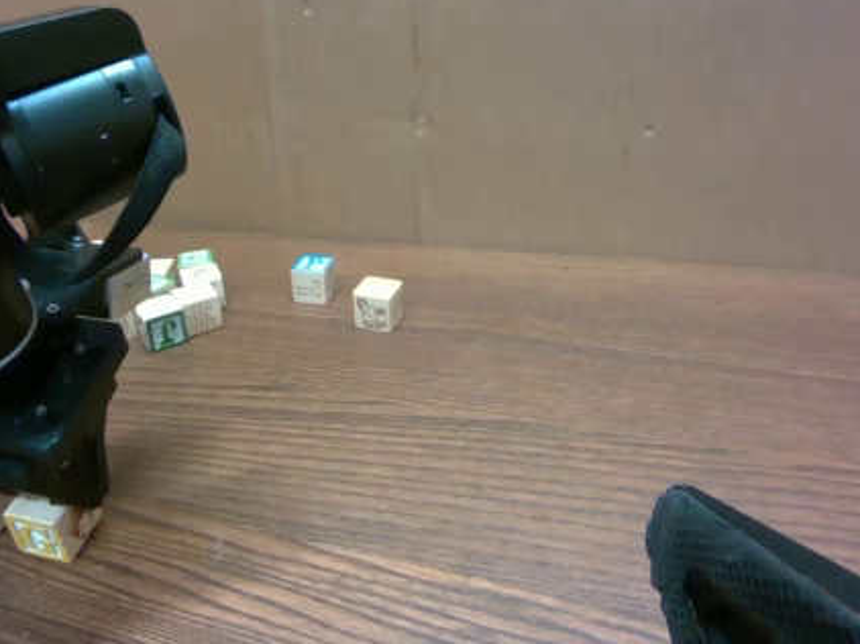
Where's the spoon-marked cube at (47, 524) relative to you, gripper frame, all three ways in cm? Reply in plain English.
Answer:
Roughly 14 cm to the left, 17 cm down and 16 cm forward.
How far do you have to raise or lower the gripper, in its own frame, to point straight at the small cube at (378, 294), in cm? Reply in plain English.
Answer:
The up/down move of the end effector in its own frame that lines it up with the small cube at (378, 294) is 15 cm down.
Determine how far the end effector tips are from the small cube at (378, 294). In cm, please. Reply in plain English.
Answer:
Roughly 40 cm.
